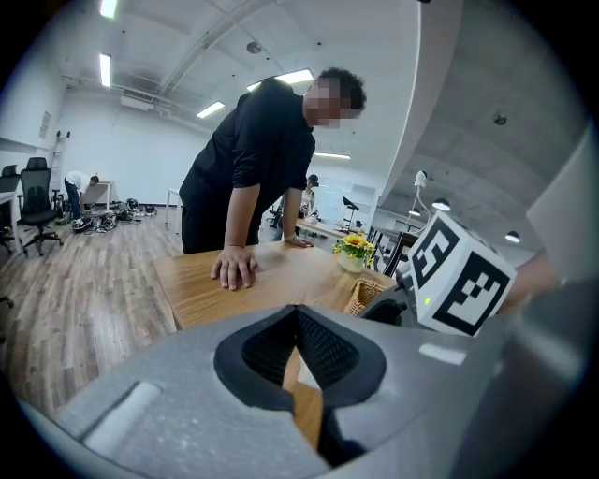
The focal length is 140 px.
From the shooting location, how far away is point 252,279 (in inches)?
14.92

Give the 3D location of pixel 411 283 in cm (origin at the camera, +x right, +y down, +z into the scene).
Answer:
(11.6, 4.7, 11.5)

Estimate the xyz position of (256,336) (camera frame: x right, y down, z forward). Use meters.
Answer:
(-0.021, 0.053, 0.065)

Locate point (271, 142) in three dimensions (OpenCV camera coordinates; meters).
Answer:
(-0.078, -0.309, 0.408)

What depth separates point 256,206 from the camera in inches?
22.66

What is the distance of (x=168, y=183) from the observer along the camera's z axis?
128.39 inches

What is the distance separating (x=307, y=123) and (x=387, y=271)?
0.94 meters

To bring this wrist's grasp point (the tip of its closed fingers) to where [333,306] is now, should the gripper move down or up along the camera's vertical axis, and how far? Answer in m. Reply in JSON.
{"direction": "down", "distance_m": 0.133}

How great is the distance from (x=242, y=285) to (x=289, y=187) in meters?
0.53

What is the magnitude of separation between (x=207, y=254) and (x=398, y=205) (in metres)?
6.31

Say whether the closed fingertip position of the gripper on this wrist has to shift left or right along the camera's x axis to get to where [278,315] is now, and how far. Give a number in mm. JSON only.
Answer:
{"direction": "left", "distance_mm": 20}

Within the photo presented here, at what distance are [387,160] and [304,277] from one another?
529.5 cm

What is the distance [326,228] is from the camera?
2.06 m

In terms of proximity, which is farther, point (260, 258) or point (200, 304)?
point (260, 258)

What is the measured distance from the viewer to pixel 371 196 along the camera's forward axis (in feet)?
15.42

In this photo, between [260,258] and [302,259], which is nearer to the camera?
[260,258]

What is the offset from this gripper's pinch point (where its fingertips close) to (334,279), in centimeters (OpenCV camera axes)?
(13.9, 10.8, 40.4)

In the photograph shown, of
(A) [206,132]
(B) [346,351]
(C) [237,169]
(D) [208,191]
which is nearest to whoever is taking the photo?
(B) [346,351]

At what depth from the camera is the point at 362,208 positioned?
488.6cm

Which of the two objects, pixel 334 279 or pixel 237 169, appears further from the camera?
pixel 334 279

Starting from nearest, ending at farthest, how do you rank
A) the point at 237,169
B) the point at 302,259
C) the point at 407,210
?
the point at 237,169 → the point at 302,259 → the point at 407,210

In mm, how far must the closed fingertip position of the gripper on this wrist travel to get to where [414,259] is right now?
116

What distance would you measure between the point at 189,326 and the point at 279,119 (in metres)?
0.59

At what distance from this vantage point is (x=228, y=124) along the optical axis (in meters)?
0.42

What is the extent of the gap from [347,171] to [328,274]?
17.314 feet

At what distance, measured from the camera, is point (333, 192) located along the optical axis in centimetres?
512.6

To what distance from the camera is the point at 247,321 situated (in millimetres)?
79
